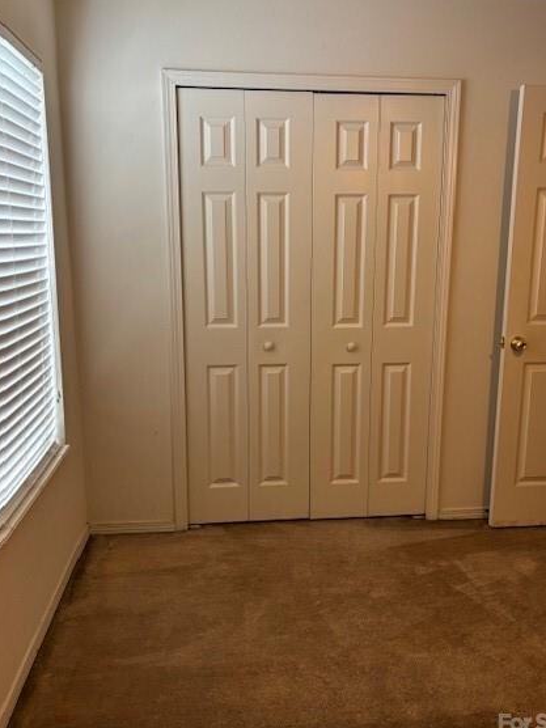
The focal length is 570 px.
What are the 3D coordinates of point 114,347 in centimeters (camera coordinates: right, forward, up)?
(-70, 252, 7)

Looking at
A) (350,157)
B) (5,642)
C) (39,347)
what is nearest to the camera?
(5,642)

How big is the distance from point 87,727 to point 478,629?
51.2 inches

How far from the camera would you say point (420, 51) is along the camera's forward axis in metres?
2.37

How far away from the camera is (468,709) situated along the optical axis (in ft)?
5.47

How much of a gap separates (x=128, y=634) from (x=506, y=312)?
2.00 metres

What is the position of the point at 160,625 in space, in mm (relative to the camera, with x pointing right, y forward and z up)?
(-399, 2047, -927)

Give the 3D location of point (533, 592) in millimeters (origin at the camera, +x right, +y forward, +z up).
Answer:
(1014, 2206, -888)

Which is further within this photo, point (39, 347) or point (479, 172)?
point (479, 172)

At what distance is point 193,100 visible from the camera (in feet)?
7.65

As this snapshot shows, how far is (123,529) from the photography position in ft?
8.79

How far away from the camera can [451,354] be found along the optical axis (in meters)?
2.65

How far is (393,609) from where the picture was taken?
2116 mm

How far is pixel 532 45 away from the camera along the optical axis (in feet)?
7.87

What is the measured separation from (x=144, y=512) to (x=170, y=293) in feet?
3.37

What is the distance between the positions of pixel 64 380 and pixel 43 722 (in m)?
1.17

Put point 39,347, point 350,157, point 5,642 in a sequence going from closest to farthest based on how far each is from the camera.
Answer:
point 5,642 → point 39,347 → point 350,157

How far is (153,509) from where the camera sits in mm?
2678

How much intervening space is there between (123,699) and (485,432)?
1914mm

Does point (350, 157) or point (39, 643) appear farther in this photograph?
point (350, 157)

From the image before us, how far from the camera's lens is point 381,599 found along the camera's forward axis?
218 centimetres

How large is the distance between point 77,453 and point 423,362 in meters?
1.62

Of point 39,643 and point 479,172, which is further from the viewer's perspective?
point 479,172
